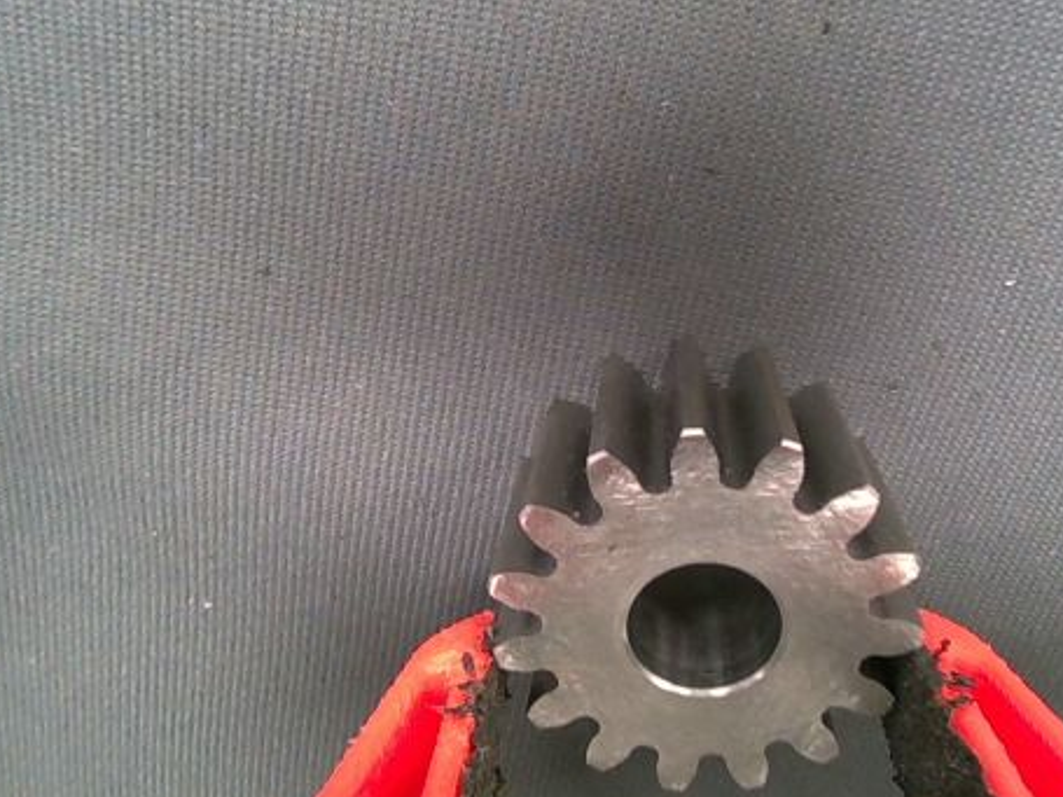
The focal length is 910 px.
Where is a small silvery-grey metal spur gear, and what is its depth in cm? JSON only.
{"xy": [706, 555], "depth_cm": 7.9}
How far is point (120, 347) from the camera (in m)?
0.10
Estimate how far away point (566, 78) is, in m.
0.09
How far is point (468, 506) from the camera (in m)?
0.11
